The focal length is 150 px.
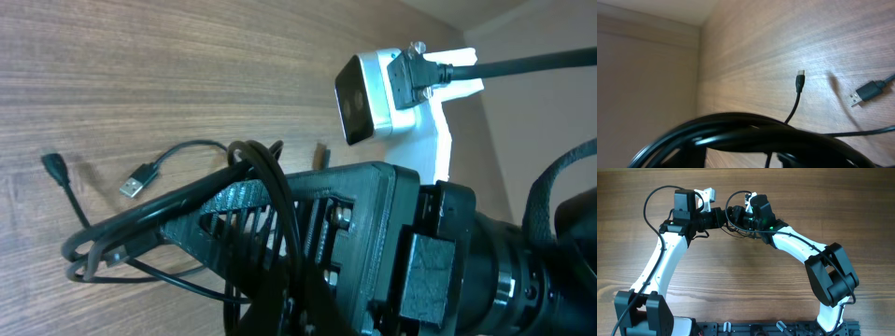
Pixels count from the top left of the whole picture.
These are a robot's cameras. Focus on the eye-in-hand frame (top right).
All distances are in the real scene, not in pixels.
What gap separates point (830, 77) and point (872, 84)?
0.143 ft

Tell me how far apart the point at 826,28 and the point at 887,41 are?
0.215 feet

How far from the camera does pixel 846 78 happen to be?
167mm

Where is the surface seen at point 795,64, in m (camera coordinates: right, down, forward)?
(0.078, -0.029, 0.229)

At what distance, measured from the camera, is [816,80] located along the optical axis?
0.654ft

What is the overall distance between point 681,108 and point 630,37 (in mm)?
363

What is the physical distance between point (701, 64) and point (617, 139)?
44.8cm

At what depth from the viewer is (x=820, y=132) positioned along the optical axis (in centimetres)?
19.1

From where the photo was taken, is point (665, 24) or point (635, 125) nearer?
point (635, 125)

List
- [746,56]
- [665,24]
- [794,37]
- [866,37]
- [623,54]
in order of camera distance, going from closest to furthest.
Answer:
[866,37], [794,37], [746,56], [623,54], [665,24]

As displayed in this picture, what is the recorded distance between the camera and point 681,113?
71.9 centimetres

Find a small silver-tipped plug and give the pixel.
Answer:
(801,76)

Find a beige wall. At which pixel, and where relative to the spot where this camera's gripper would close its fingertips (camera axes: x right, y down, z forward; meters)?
[643,93], offset (-0.429, 0.008, 0.543)

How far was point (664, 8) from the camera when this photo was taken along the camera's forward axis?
58.5 centimetres

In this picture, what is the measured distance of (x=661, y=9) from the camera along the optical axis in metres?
0.60

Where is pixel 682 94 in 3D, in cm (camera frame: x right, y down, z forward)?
(-29.7, 5.0, 71.9)

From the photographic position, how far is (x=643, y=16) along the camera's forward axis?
0.63 m

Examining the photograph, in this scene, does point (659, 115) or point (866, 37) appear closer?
point (866, 37)

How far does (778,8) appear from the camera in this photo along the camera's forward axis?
0.879ft
